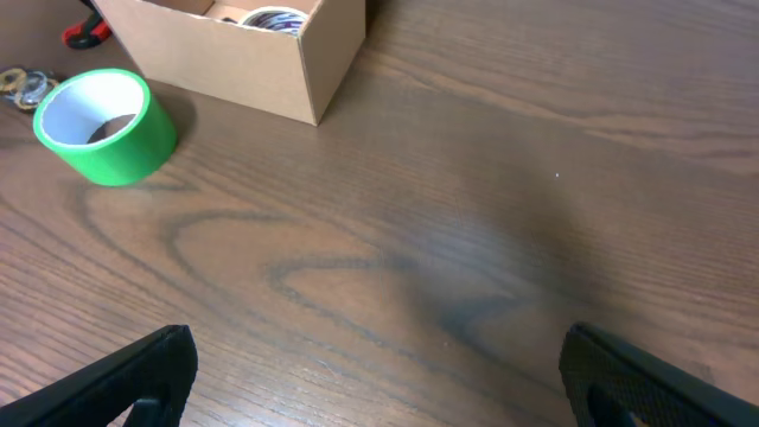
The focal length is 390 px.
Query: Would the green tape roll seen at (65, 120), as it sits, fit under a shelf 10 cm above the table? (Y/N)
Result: Y
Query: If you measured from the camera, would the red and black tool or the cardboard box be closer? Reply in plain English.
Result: Comparing the red and black tool and the cardboard box, the smaller distance from the camera belongs to the cardboard box.
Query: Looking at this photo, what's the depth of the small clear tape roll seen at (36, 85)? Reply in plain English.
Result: The photo places the small clear tape roll seen at (36, 85) at a depth of 36.8 cm.
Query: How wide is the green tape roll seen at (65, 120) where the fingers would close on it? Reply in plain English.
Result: The green tape roll seen at (65, 120) is approximately 9.9 cm in width.
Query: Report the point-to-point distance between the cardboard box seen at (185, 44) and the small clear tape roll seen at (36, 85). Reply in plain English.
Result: The Euclidean distance from the cardboard box seen at (185, 44) to the small clear tape roll seen at (36, 85) measures 17.8 cm.
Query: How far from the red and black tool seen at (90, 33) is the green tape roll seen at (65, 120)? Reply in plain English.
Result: The straight-line distance between the green tape roll seen at (65, 120) and the red and black tool seen at (90, 33) is 14.6 cm.
